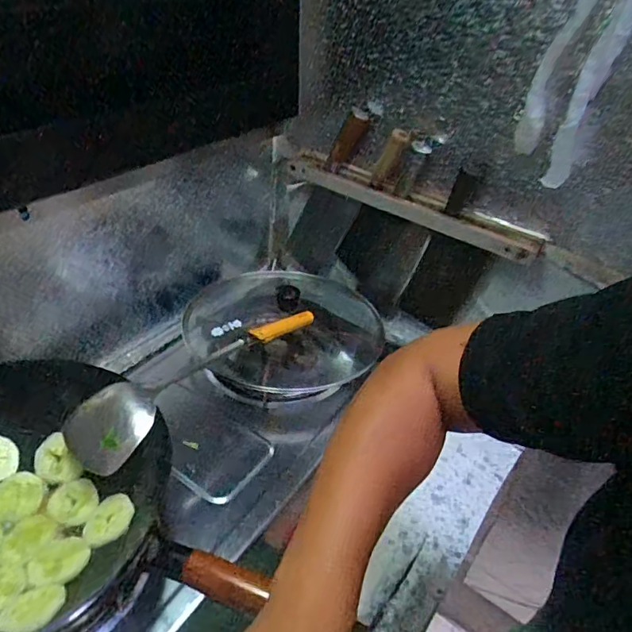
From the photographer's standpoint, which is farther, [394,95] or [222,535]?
[394,95]

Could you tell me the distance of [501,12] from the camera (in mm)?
581

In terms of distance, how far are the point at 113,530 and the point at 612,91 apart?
70.5 centimetres

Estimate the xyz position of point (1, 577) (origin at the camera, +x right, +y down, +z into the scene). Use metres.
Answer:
(-0.298, 0.248, 0.467)

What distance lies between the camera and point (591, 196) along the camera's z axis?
0.62 meters

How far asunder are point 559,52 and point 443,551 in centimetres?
65.1

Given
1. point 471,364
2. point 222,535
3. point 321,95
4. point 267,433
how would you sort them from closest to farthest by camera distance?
point 471,364
point 222,535
point 267,433
point 321,95

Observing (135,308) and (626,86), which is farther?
(135,308)

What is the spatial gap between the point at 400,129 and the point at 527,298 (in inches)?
12.45

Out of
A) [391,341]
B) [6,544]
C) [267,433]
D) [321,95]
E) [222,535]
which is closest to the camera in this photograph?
[6,544]

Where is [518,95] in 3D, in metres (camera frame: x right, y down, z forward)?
(0.254, -0.277, 0.618)

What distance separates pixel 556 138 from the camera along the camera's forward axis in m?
0.60

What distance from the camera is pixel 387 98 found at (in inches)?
29.62

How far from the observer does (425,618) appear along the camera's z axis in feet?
2.06

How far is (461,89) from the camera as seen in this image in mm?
660

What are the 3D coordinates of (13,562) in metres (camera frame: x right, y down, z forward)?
(-0.294, 0.240, 0.480)

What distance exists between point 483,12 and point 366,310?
502 mm

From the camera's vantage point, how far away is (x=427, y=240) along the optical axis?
75.3cm

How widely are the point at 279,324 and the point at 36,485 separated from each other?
347mm

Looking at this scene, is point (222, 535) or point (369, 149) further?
point (369, 149)

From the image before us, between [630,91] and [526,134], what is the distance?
117 millimetres

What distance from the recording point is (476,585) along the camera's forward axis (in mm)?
1128

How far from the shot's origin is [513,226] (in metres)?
0.70
